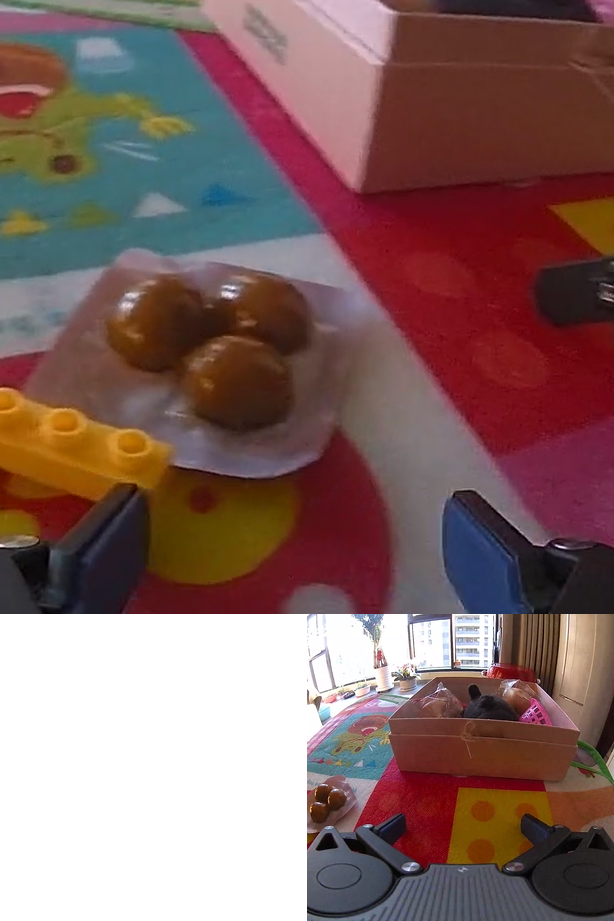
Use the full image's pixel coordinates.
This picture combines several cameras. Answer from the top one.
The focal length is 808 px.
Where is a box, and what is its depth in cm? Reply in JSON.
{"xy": [464, 110], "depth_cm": 28.3}
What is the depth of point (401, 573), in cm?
17.0
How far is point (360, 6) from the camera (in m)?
0.266
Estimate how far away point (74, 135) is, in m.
0.302
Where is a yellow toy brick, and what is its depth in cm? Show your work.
Pixel: (34, 430)
Edge pixels: (21, 479), (46, 404)
Size in the image = sqrt((46 - 21)^2 + (479 - 404)^2) = 79 px
Physical size: about 1.8 cm
Distance = focal length * physical size / size in the image = 808 * 1.8 / 79 = 18.4 cm
